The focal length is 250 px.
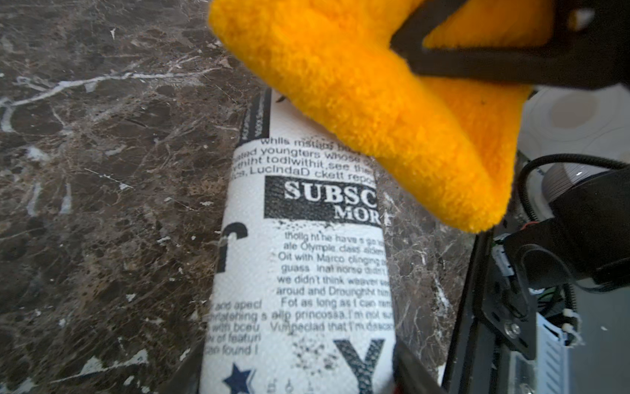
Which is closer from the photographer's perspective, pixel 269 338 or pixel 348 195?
pixel 269 338

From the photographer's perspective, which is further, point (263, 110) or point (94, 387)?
point (94, 387)

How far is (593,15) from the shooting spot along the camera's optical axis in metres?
0.086

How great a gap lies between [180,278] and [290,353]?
0.441 feet

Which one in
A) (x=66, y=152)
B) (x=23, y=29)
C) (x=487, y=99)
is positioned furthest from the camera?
(x=23, y=29)

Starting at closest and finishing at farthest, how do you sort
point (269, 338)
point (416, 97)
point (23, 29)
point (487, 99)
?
point (269, 338), point (416, 97), point (487, 99), point (23, 29)

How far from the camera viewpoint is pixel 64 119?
0.610ft

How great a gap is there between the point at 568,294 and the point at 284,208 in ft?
1.434

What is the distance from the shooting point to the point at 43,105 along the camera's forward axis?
0.184 metres

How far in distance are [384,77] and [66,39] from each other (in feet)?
1.003

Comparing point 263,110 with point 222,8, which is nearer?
point 222,8

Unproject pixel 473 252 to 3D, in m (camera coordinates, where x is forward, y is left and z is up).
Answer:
(0.321, -0.195, -0.065)

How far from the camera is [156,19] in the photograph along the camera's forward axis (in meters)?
0.284

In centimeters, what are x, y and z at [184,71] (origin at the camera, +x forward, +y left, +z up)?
(26.3, 13.9, 12.5)

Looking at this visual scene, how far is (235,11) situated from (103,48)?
26.5 centimetres

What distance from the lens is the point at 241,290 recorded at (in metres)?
0.071

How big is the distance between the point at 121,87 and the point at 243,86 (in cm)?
11.8

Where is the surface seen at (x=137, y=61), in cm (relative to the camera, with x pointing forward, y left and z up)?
(24.3, 17.8, 12.6)

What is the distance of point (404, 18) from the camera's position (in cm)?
10.6

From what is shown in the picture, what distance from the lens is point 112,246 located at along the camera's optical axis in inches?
6.27

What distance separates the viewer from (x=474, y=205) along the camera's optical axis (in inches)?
3.95

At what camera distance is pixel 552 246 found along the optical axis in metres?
0.270
